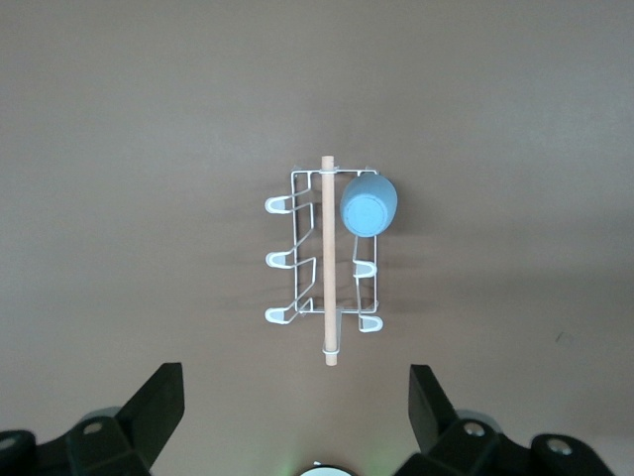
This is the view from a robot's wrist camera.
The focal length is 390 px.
Tell me the distance from the viewpoint to the wooden dowel. No need to be exact.

0.45 metres.

Depth of the cup from the viewer? No need to be exact.

0.44 metres.

How far does the point at (54, 32) lie from the point of view of this shot? No need to be exact.

0.60 metres.

